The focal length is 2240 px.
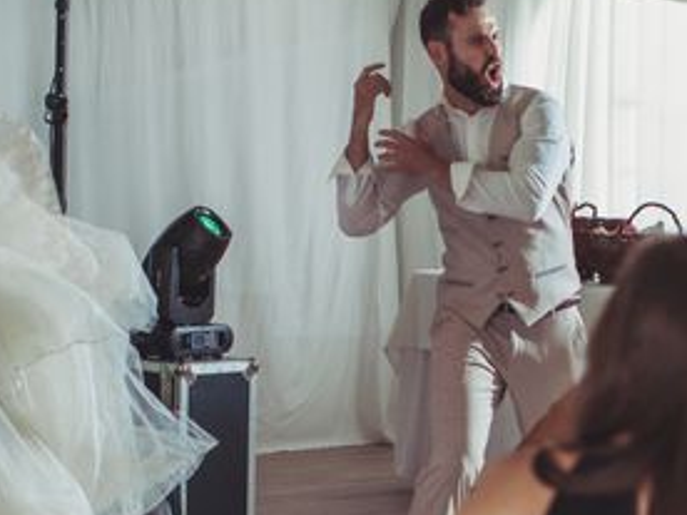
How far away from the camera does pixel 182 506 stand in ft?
23.2

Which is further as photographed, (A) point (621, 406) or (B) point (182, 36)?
(B) point (182, 36)

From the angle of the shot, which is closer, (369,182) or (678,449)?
(678,449)

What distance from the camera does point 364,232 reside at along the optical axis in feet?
18.9

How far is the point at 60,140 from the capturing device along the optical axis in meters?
7.31

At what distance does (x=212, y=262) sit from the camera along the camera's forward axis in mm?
7435

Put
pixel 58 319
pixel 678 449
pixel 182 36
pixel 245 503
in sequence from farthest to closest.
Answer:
pixel 182 36 → pixel 245 503 → pixel 58 319 → pixel 678 449

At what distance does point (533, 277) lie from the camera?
5515 mm

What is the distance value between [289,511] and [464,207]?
2.97 meters

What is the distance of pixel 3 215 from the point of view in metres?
5.27

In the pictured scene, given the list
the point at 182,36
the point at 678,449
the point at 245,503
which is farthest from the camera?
the point at 182,36

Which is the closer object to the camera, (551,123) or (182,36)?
(551,123)

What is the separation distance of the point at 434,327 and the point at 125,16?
424cm

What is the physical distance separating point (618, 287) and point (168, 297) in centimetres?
511

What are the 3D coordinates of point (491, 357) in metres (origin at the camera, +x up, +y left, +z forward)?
(-0.25, -0.37, 5.55)

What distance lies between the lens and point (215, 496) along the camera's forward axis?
7178 millimetres

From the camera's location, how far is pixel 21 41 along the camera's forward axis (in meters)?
9.28

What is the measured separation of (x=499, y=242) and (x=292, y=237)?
4.59 metres

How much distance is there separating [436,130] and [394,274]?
15.8 ft

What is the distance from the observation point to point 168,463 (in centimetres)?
545

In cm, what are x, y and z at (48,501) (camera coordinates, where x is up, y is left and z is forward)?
(-56, 67, 510)

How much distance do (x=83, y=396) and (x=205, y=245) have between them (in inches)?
86.5

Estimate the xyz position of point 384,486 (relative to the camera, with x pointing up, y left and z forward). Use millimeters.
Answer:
(-917, -164, 8974)
